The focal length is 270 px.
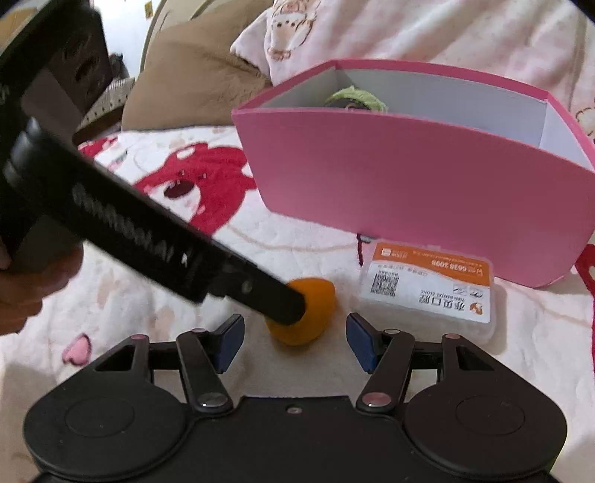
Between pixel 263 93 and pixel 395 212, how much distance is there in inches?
6.26

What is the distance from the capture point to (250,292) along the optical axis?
4.33 inches

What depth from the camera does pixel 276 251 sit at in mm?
231

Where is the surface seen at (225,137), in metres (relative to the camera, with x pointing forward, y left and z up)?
(0.413, 0.114, 0.197)

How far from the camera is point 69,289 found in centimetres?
23.2

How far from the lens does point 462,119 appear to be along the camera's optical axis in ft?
0.858

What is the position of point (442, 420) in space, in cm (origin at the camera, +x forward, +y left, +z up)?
(4.5, -3.1, -3.4)

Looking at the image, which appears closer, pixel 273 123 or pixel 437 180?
pixel 437 180

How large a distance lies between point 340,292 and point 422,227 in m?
0.077

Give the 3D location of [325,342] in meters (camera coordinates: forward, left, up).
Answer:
(0.167, -0.019, -0.052)

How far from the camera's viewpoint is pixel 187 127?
498mm

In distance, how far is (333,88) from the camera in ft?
1.023

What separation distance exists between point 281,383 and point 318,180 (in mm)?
148

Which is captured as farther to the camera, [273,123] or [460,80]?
[460,80]

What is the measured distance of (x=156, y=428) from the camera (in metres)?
0.044

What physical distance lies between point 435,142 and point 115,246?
158mm

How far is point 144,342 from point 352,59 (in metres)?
0.366

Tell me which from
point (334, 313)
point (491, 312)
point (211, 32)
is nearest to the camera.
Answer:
point (491, 312)

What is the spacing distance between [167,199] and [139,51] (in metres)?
1.205

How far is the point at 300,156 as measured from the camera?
0.198 meters

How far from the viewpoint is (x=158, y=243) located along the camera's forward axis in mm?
69

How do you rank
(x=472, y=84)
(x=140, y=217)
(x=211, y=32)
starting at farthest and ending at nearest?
1. (x=211, y=32)
2. (x=472, y=84)
3. (x=140, y=217)
